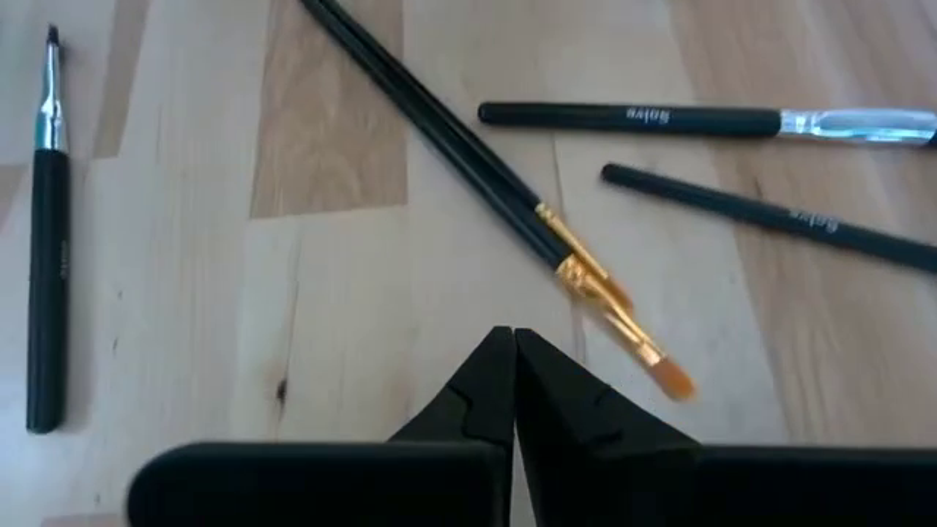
[request] how much do i slide the jaws over and up or down so they're lined up on the gold-ferruled brush at 499,183
Give it in cm. No need to be exact.
[reply] 0 cm left and 3 cm up
[request] How far forward, along the gripper's axis, is the gold-ferruled brush at 499,183 from the tips of the jaws (cm)? No need to be exact.
[reply] 4 cm
